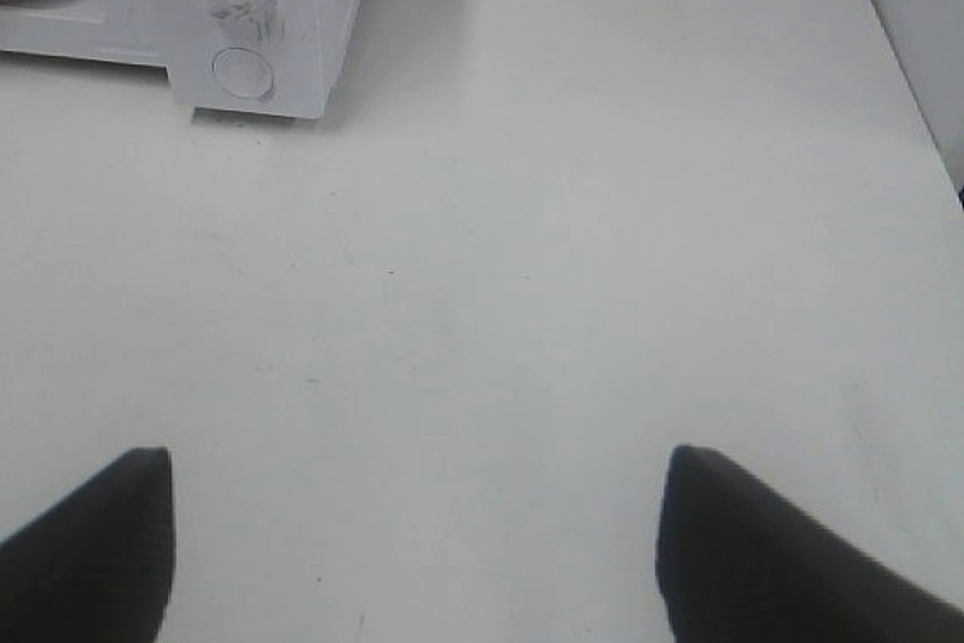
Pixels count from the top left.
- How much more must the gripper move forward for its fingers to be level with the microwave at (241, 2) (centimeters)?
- 36.7 centimeters.
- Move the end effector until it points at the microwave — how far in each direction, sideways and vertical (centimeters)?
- Left 8.5 centimeters / up 5.3 centimeters.
